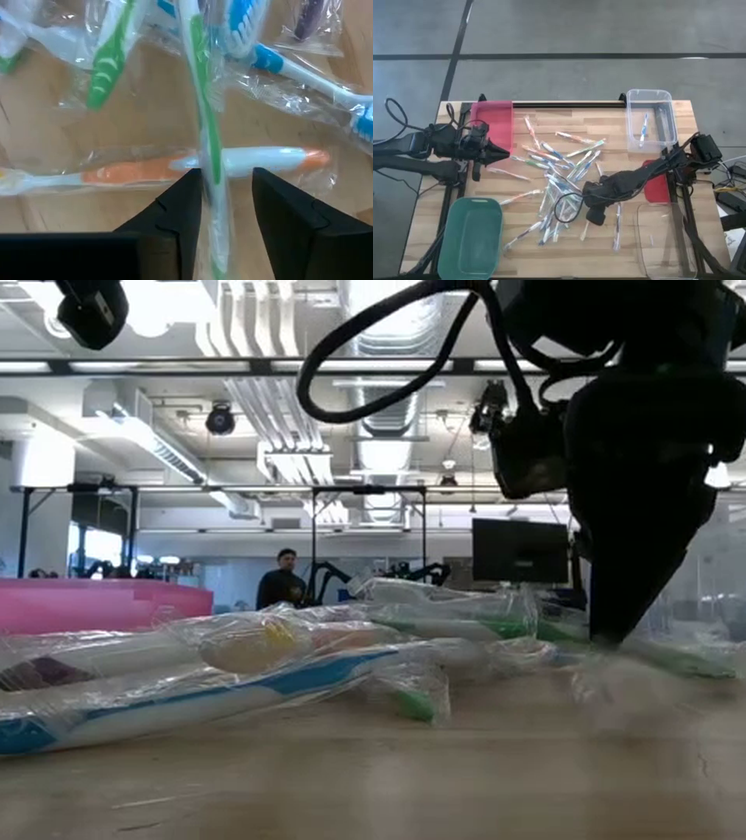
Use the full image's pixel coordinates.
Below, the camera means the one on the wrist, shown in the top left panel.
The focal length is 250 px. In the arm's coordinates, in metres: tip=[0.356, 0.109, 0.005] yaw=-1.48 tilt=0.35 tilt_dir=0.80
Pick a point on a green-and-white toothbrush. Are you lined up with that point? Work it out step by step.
Green-and-white toothbrush: at (208, 147)
Spot straight below the gripper: (233, 180)
Error right in the picture ≈ -0.010 m
Error up in the picture ≈ 0.014 m
Picture right, in the arm's axes = (cos(yaw), sin(yaw)) = (cos(-1.48), sin(-1.48)) = (0.091, -0.996)
Picture up, in the arm's axes = (-sin(yaw), cos(yaw)) = (0.996, 0.091)
Move = error right × picture right + error up × picture up = -0.010 × (0.091, -0.996) + 0.014 × (0.996, 0.091) = (0.013, 0.011) m
Goal = tip + move = (0.356, 0.109) + (0.013, 0.011) = (0.369, 0.120) m
Distance to move = √(0.013² + 0.011²) = 0.017 m
Lined up (within 0.02 m)? 0.017 < 0.02, so yes
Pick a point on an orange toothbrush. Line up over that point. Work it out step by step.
Orange toothbrush: at (155, 167)
Spot straight below the gripper: (233, 180)
Error right in the picture ≈ -0.036 m
Error up in the picture ≈ 0.004 m
Picture right, in the arm's axes = (cos(yaw), sin(yaw)) = (cos(-1.48), sin(-1.48)) = (0.091, -0.996)
Picture up, in the arm's axes = (-sin(yaw), cos(yaw)) = (0.996, 0.091)
Move = error right × picture right + error up × picture up = -0.036 × (0.091, -0.996) + 0.004 × (0.996, 0.091) = (0.001, 0.036) m
Goal = tip + move = (0.356, 0.109) + (0.001, 0.036) = (0.357, 0.145) m
Distance to move = √(0.001² + 0.036²) = 0.036 m
Lined up before the move (within 0.02 m)? 0.036 ≥ 0.02, so no
